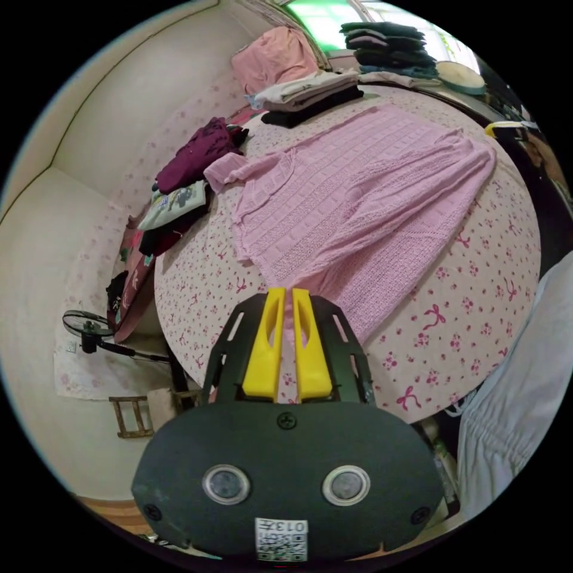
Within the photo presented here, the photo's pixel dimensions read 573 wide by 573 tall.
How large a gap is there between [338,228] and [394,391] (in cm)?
25.2

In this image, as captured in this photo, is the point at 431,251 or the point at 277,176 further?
the point at 277,176

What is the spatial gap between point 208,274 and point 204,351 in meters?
0.18

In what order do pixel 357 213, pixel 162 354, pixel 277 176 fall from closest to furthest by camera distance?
pixel 357 213 < pixel 277 176 < pixel 162 354

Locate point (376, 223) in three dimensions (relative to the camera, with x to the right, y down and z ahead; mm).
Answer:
(120, -92, 202)

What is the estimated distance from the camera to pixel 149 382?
3.936ft

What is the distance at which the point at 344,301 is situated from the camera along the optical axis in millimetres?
214

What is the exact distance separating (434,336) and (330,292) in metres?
0.16

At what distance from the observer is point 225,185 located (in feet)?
1.60

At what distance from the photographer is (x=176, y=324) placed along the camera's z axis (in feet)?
1.33

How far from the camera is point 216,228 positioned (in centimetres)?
42.7

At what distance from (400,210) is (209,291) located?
1.333 ft

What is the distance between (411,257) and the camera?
185mm

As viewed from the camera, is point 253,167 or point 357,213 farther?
point 253,167

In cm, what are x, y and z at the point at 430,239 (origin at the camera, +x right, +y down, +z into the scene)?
(19.5, -7.1, 17.5)

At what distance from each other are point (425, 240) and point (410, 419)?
24.0 cm

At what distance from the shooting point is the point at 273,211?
33.4cm

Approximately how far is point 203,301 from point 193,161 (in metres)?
0.50

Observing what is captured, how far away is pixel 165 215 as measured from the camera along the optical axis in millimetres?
420

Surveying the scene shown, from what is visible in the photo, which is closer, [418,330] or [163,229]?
[418,330]

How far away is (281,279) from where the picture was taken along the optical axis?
282 mm

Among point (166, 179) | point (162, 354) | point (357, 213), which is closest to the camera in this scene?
point (357, 213)

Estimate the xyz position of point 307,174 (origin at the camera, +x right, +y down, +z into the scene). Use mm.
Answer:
(41, -256, 319)
